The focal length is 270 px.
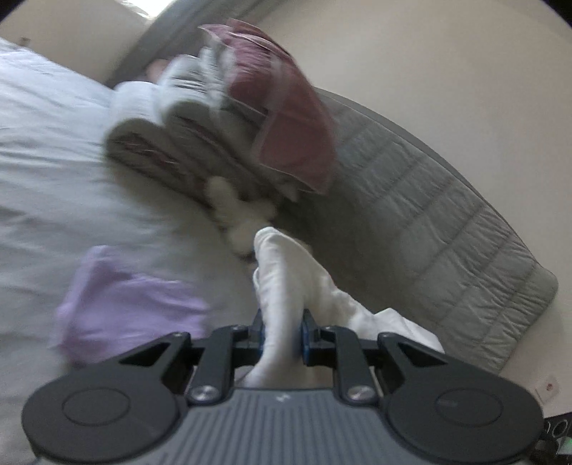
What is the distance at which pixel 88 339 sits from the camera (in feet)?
0.618

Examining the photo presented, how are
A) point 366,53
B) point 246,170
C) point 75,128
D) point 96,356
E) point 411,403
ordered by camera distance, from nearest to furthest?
point 411,403
point 96,356
point 75,128
point 246,170
point 366,53

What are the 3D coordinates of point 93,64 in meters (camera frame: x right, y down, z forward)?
(-1.444, -1.425, 1.258)

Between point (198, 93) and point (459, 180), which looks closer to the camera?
point (198, 93)

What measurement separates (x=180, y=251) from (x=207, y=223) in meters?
0.181

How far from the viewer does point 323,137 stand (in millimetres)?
626

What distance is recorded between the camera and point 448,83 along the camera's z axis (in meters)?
0.856

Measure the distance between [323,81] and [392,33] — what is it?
1.862 feet

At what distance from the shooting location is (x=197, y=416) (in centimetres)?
5.3

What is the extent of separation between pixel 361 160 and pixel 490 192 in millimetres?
506

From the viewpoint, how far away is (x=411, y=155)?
86.7 centimetres

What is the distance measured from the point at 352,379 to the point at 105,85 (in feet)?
7.611

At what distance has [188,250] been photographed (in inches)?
18.62

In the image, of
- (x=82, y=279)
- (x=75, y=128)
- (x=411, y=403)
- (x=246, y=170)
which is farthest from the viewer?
(x=246, y=170)

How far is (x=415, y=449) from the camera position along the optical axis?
1.58 inches

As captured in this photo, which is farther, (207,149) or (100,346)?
(207,149)

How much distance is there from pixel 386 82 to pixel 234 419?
1.374m

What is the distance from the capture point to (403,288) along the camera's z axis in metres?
0.733

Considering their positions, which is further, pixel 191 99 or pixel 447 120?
pixel 447 120

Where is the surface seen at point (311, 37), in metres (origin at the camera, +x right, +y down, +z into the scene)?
(0.193, -1.436, 1.365)

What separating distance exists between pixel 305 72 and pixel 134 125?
1.185 m

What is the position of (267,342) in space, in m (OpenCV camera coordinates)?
(-0.006, 0.037, 0.103)

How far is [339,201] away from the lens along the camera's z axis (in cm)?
90.9
